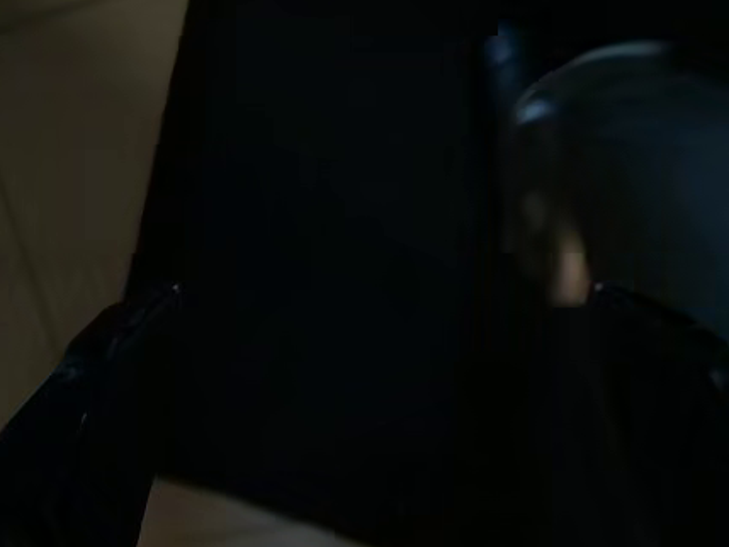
Checking: how far is the surface at (690, 350) from my camera right now?
~8.7 cm
If you measured from the camera, how much farther would the surface at (29, 272) be than the surface at (196, 38)?
~11.6 cm
Please determine how far apart the surface at (29, 272) and the surface at (690, 350) are.
~78.6 cm
Is the surface at (5, 541) farther from the camera than the surface at (5, 218)? (yes/no)
no
What's the camera depth reading for the surface at (11, 238)?
~74.2 cm
So how far away from us is the surface at (68, 289) in this picture?
~76.4 cm
